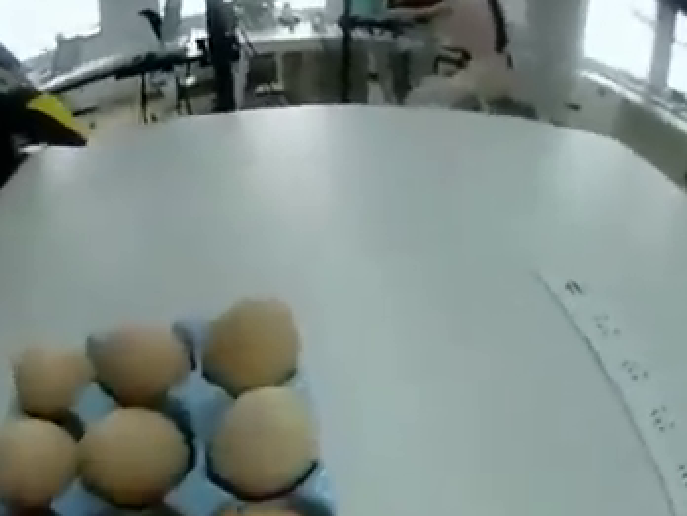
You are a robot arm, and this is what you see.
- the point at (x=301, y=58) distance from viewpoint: 102.9 inches.
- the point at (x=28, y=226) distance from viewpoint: 13.8 inches.
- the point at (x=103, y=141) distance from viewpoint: 22.1 inches.
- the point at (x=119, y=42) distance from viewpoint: 128.3 inches.
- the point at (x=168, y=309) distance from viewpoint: 9.9 inches.
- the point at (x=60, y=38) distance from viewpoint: 119.4 inches.
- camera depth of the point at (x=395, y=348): 9.3 inches.
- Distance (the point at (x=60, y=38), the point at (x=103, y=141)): 157.3 inches.
